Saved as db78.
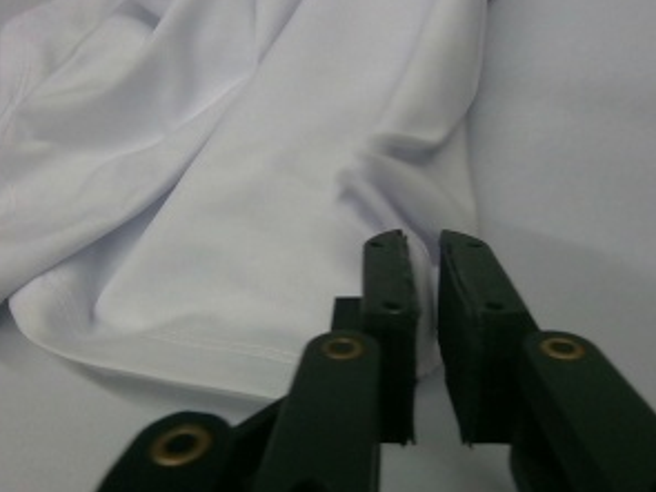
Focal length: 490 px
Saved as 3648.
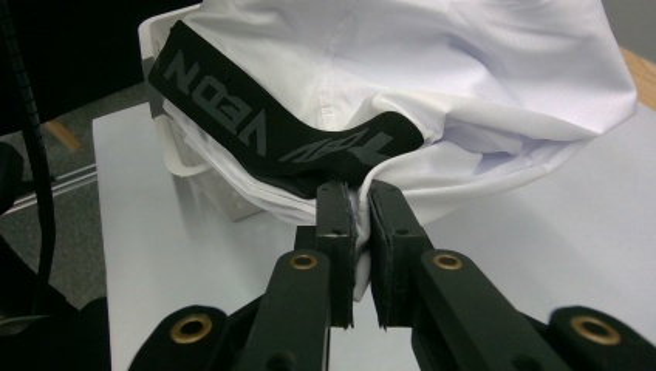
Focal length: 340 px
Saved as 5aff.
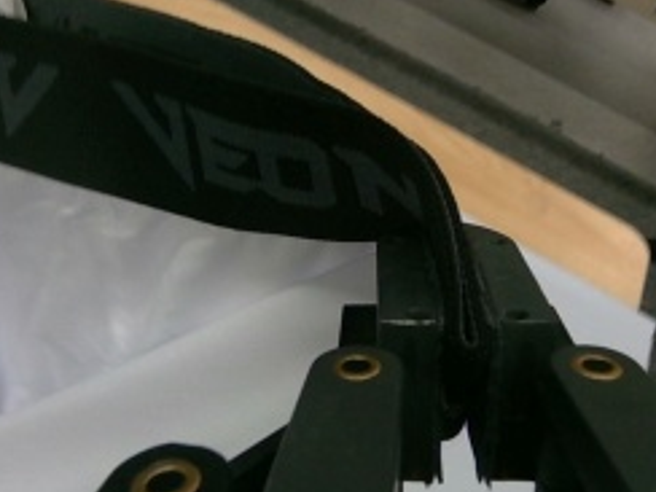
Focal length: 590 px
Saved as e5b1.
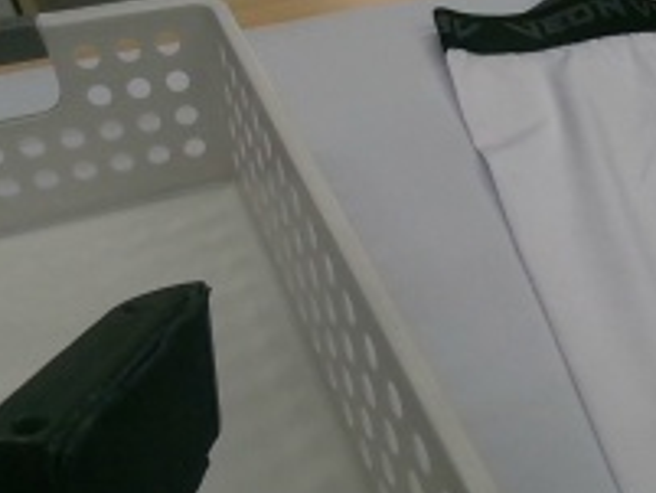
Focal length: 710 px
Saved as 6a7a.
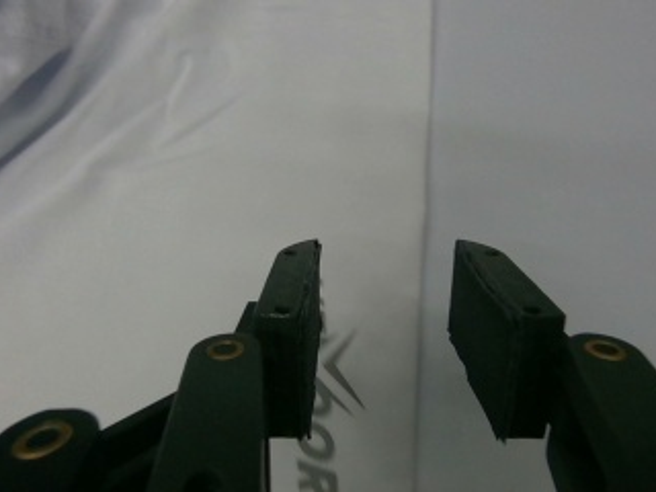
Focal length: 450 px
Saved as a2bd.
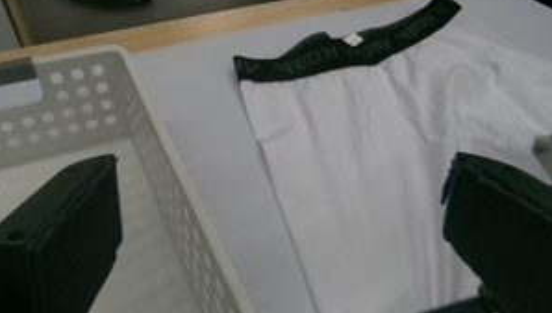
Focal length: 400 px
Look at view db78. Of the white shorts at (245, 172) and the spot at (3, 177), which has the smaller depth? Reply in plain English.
The white shorts at (245, 172) are closest.
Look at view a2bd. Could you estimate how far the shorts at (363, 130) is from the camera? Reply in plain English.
Maybe 0.374 m.
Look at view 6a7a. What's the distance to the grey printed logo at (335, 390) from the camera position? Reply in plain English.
That's 0.123 m.
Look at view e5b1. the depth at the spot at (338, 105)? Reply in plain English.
Looks like 0.372 m.
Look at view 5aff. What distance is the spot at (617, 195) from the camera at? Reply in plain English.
The depth is 1.327 m.
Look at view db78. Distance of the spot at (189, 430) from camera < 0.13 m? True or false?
true
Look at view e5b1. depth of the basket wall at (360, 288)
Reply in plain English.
Approximately 0.171 m.
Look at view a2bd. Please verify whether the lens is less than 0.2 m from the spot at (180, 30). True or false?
false
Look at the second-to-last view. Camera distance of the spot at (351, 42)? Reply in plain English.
I'd estimate 0.178 m.
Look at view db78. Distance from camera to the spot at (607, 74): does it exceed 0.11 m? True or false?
true
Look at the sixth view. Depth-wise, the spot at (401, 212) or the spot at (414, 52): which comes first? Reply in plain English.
Pretty sure it's the spot at (401, 212).
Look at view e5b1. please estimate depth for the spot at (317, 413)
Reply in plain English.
0.241 m or so.
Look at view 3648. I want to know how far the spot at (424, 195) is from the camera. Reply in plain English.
0.129 m, roughly.
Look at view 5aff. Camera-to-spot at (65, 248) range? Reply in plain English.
That's 0.346 m.
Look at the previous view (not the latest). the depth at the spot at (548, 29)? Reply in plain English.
0.175 m.
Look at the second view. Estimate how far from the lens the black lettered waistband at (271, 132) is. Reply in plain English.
About 0.154 m from the camera.
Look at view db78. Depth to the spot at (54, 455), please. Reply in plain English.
It's about 0.142 m away.
